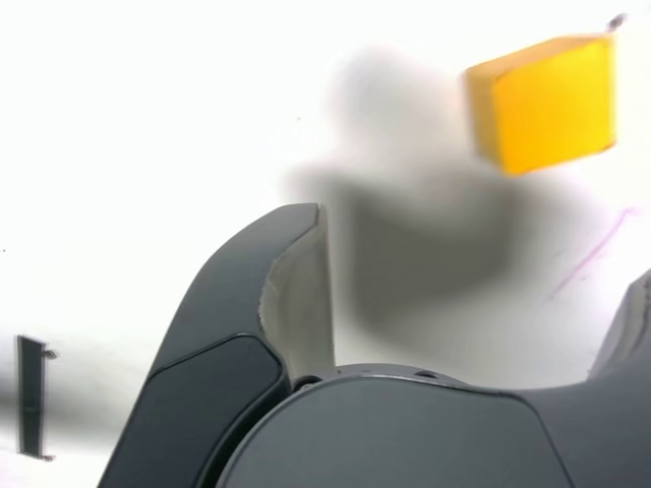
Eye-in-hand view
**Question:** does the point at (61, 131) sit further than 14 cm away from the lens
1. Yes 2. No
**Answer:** 1. Yes

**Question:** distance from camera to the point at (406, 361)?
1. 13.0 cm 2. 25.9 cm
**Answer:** 2. 25.9 cm

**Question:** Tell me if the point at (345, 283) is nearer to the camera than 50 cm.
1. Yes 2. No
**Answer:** 1. Yes

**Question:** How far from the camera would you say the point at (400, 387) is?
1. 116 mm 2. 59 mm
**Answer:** 2. 59 mm

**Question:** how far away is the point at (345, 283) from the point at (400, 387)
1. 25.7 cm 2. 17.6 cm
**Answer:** 2. 17.6 cm

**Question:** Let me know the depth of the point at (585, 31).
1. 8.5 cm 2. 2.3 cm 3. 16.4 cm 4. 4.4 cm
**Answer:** 3. 16.4 cm

